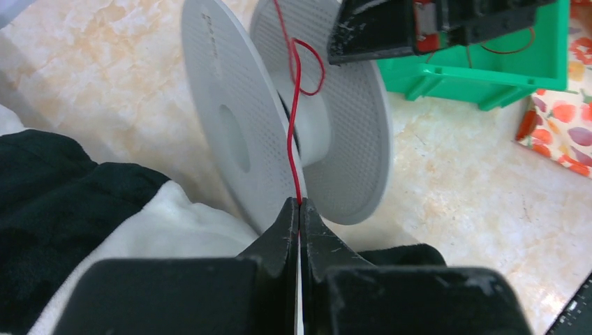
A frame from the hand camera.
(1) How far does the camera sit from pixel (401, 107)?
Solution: 360 mm
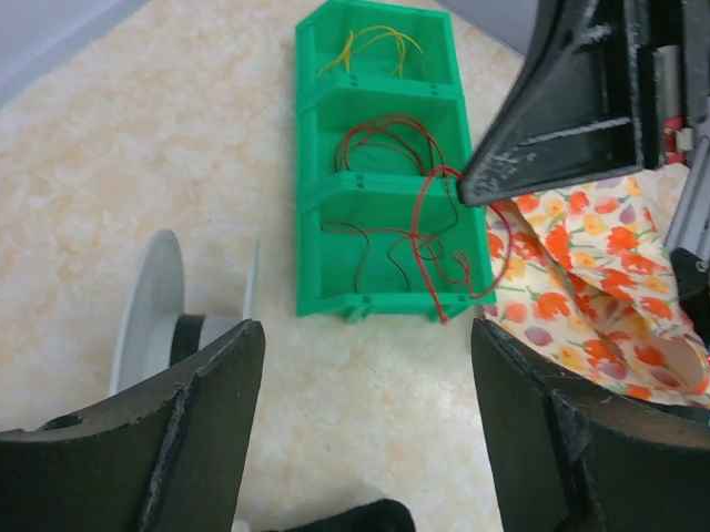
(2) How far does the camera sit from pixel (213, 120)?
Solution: 544 mm
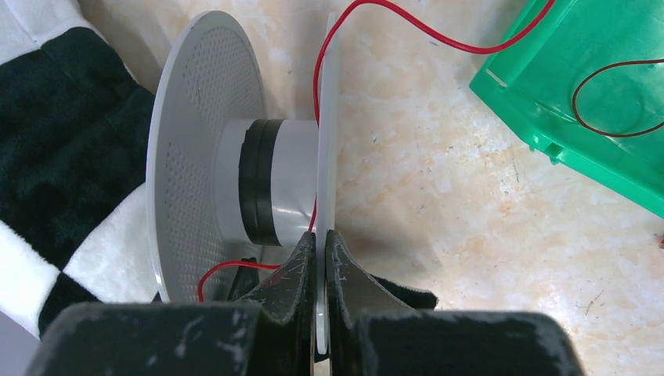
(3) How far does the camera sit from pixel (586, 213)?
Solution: 269 mm
